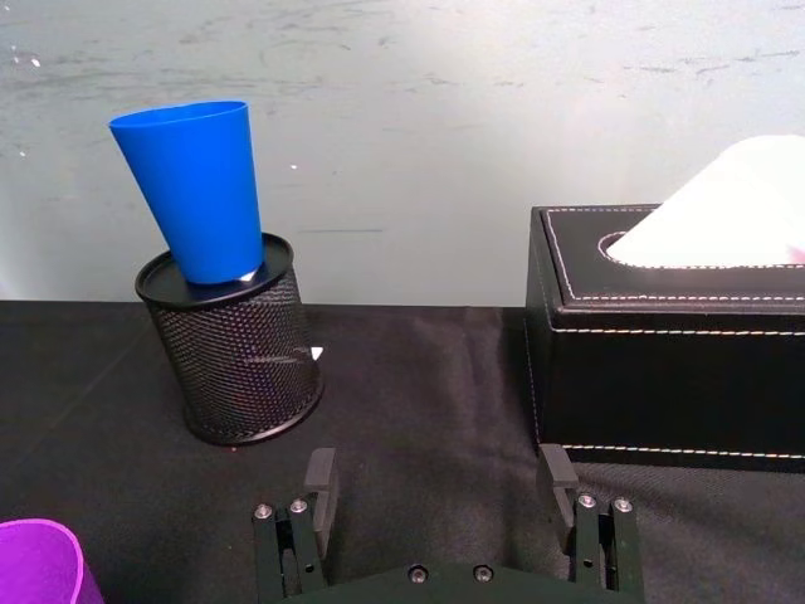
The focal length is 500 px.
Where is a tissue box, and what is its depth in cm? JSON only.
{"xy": [663, 365], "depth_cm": 21.8}
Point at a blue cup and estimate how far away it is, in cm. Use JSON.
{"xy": [189, 151], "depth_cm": 21.4}
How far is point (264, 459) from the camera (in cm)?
27.4
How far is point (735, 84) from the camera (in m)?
0.504
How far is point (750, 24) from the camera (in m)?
0.475
